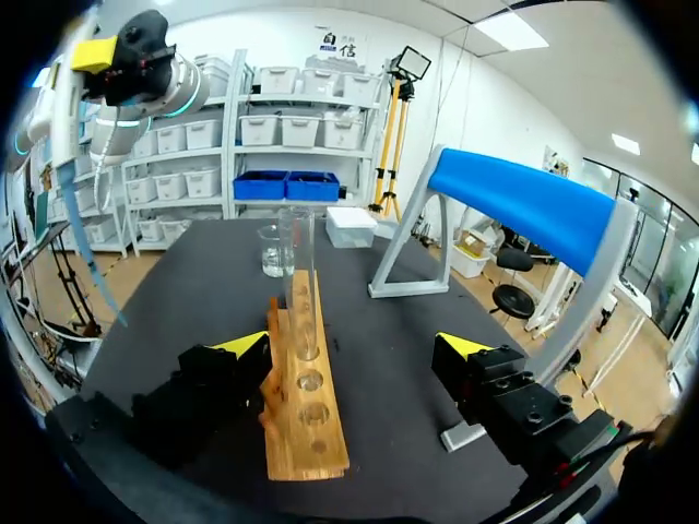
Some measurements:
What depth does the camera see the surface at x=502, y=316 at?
154.7 cm from the camera.
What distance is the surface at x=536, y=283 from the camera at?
Maybe 209.8 cm.
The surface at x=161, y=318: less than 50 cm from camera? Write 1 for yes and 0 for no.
1
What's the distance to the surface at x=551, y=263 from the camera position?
Looks like 268.6 cm.
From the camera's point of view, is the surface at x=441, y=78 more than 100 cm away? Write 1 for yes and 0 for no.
1
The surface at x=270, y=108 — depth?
Around 169.7 cm.
